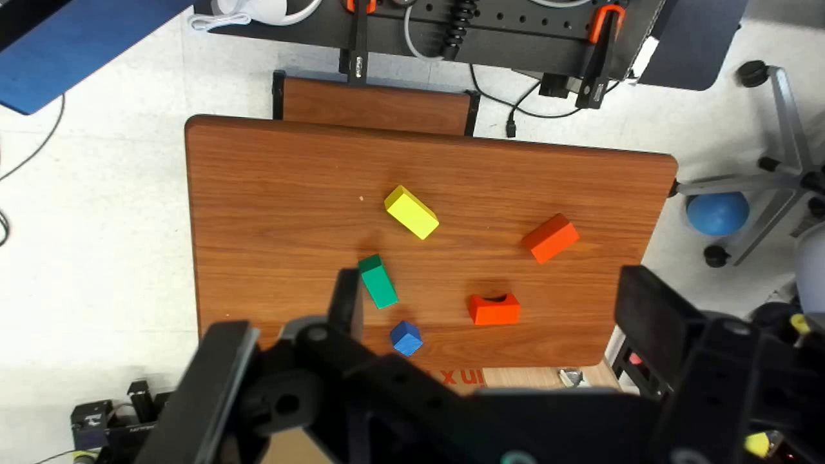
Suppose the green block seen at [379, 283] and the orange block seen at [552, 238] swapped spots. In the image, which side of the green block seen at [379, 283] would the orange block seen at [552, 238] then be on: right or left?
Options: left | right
left

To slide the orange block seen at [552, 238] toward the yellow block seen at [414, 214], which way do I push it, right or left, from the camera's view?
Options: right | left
left

